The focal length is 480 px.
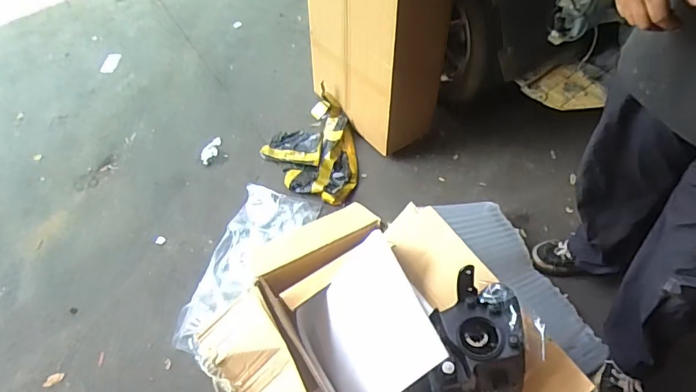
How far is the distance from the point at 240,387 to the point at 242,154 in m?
1.019

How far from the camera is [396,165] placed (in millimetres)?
1873

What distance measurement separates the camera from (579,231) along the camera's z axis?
4.976ft

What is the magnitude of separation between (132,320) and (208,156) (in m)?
0.702

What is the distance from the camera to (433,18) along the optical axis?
5.195ft

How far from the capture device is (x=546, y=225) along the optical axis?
5.630 ft

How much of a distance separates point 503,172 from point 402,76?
563 mm

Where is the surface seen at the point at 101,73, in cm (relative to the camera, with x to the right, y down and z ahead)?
(-117.4, -58.6, 227.2)

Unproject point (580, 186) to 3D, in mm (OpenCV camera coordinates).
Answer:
(568, -24, 1161)

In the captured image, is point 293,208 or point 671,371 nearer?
point 671,371

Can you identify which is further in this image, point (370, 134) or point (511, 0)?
point (370, 134)

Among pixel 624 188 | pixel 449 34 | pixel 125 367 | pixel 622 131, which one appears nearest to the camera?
pixel 622 131

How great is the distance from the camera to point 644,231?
1.187 metres

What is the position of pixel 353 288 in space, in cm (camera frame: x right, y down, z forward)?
(1.3, 21.4, 109.7)

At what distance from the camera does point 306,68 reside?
7.400 ft

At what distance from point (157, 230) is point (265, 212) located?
417 mm

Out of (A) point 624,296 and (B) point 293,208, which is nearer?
(A) point 624,296

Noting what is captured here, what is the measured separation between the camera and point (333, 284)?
3.707 feet

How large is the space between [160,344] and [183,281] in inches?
8.64

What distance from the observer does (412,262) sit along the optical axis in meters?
1.258

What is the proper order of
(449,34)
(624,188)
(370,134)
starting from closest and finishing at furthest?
(624,188) → (449,34) → (370,134)

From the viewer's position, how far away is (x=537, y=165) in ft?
6.026

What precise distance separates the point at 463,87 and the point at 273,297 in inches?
44.39
